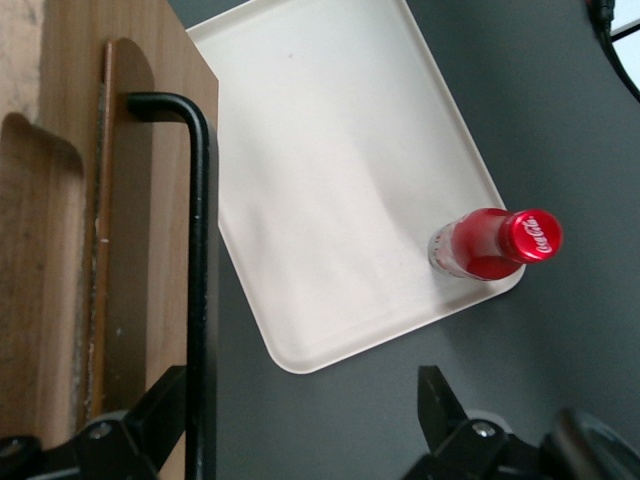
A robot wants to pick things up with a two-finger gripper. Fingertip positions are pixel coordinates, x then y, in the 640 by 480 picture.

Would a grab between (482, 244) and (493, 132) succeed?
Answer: No

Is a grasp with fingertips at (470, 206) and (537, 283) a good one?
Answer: Yes

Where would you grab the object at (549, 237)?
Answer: [[495, 196], [517, 284]]

